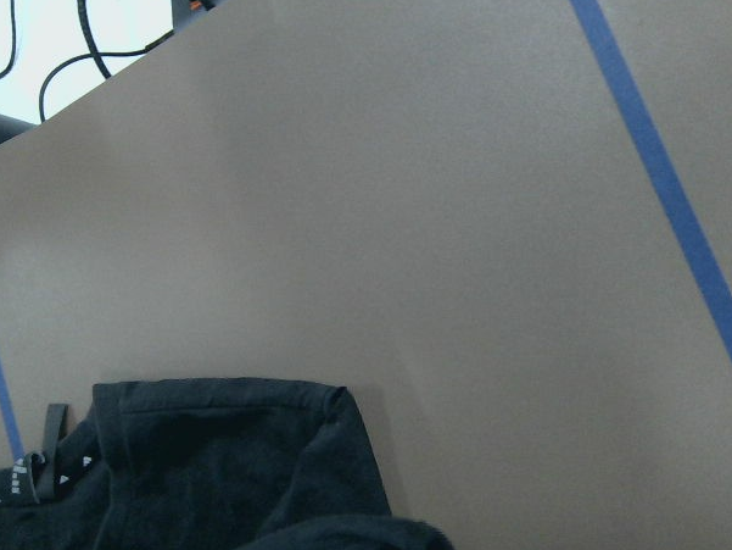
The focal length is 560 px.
Prompt: Of point (593,160) and point (129,346), which lies nearer to the camera? Format: JSON
Response: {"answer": "point (593,160)"}

Prompt: How far is point (334,51) from me, looking through this camera, in m? Format: JSON
Response: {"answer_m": 0.29}

Prompt: From the camera's point of view, is point (491,515) or point (68,439) farther away? Format: JSON
Response: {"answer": "point (68,439)"}

Prompt: Which is farther away in this picture, point (647,39) or point (279,256)? Format: JSON
Response: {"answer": "point (279,256)"}

